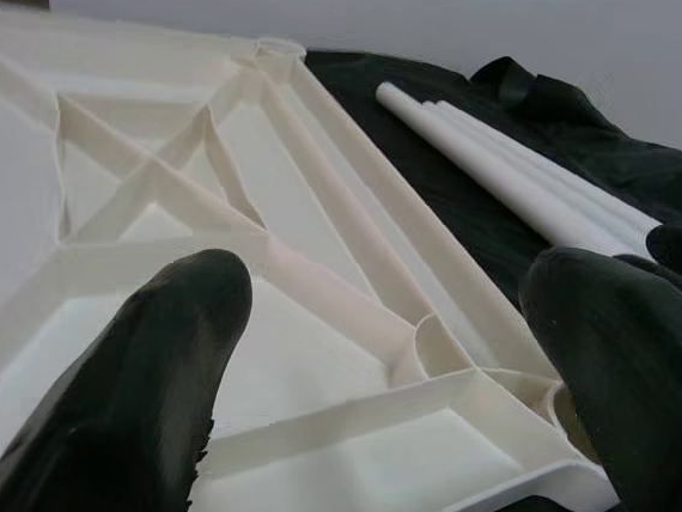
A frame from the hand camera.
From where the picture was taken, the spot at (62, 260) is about 21.5 cm away.
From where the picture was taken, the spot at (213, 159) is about 32.4 cm away.
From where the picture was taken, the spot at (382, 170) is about 34.5 cm away.
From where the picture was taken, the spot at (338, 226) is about 30.3 cm away.
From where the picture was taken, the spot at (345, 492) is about 16.6 cm away.
